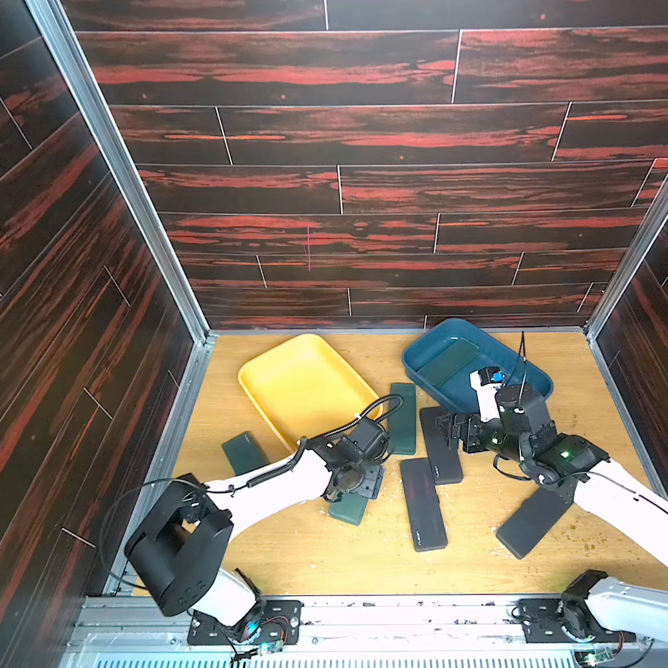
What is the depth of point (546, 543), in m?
0.845
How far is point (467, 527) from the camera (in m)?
0.865
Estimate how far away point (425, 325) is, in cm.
125.0
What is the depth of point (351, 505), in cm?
83.6
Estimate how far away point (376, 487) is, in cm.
78.8
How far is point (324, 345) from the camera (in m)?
1.102
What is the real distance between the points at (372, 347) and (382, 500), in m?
0.454
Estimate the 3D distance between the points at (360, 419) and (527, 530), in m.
0.442
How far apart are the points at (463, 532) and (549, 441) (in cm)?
36.3
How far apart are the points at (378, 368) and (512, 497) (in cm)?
47.6
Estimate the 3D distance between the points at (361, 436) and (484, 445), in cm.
20.9
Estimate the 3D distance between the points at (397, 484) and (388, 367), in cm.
34.6
